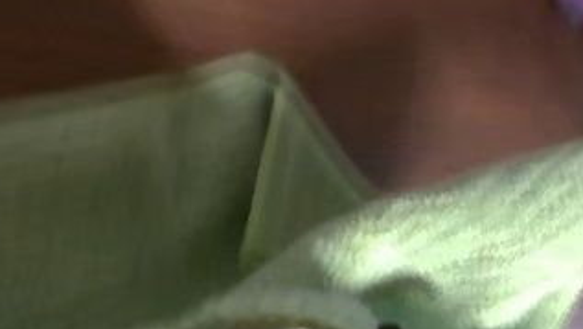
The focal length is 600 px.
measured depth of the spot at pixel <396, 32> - 13.1 inches
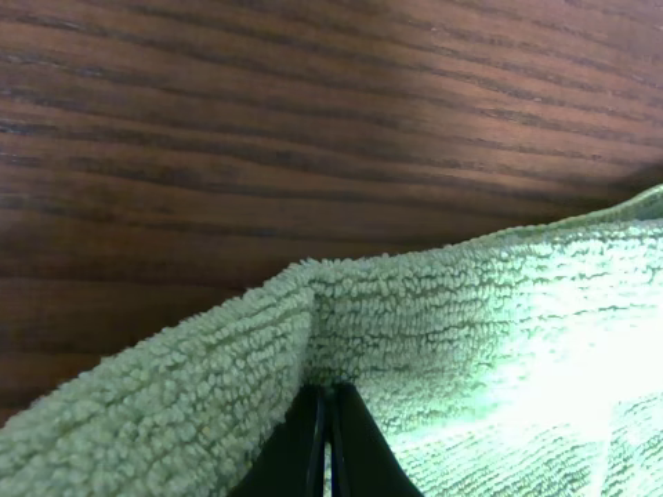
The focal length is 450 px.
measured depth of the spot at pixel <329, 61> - 3.7 inches
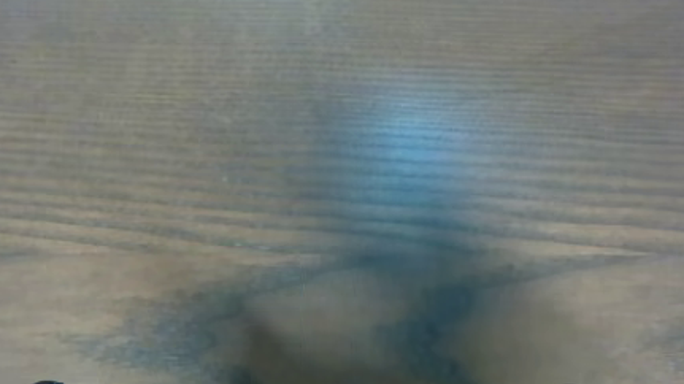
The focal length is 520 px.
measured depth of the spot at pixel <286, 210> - 8.5 inches
